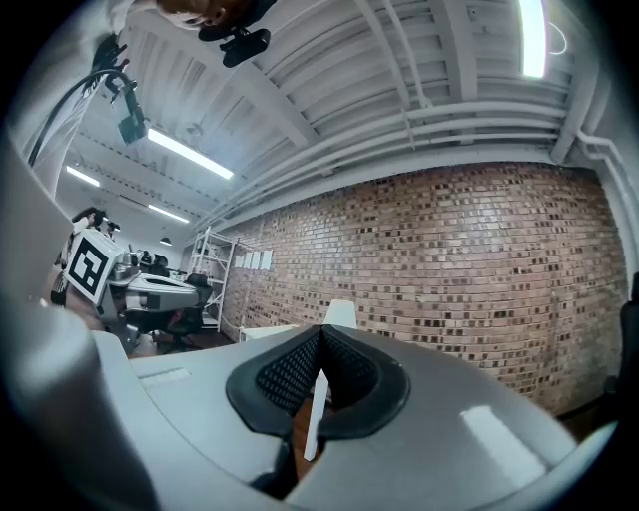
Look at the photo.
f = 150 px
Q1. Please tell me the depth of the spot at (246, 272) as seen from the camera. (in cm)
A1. 238 cm

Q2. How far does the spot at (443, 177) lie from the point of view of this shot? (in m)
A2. 1.09 m

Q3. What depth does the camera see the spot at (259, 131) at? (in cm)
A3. 158 cm

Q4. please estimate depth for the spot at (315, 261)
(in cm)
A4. 163 cm

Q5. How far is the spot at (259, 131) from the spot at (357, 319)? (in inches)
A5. 98 in

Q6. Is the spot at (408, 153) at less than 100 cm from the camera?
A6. nope

